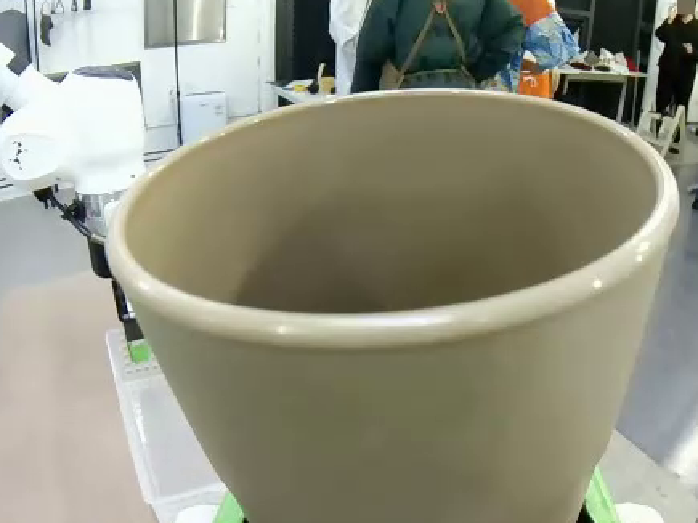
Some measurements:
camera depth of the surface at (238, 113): 396.9 centimeters.
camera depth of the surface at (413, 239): 12.6 centimeters.
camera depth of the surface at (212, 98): 372.1 centimeters.
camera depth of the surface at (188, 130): 373.4 centimeters.
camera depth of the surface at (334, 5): 206.8 centimeters.
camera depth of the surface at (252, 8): 367.3 centimeters.
